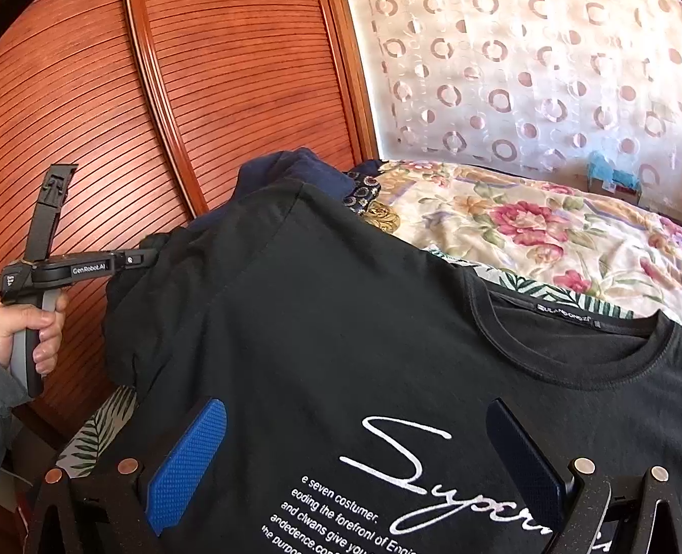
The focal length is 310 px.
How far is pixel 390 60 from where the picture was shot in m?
1.65

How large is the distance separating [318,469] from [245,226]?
227 mm

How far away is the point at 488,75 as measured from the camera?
1354mm

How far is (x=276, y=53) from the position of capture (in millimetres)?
816

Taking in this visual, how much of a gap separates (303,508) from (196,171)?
0.84 m

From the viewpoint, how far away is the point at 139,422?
20.5cm

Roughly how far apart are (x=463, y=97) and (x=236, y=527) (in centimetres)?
201.6

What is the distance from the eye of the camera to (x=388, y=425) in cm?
17.7

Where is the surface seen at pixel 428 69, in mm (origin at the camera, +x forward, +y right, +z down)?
(1554, 506, -1281)

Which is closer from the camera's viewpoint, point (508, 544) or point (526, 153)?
point (508, 544)

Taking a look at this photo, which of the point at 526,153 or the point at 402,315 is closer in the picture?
the point at 402,315

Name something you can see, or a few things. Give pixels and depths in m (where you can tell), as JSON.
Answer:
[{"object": "circle-patterned curtain", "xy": [536, 66]}, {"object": "floral quilt", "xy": [561, 238], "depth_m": 0.708}, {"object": "bed", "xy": [536, 229], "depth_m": 0.762}, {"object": "black T-shirt", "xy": [358, 329], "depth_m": 0.244}, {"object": "slatted wooden wardrobe", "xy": [182, 91], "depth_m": 0.648}]

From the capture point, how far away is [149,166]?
68.8 cm

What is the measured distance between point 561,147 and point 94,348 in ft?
7.17

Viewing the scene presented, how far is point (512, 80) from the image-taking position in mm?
1288

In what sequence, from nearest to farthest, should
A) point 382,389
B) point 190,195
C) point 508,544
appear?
point 508,544 < point 382,389 < point 190,195

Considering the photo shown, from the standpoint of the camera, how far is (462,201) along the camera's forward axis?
0.94 m

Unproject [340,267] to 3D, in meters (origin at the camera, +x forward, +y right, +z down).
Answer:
(0.289, 0.000, -0.009)
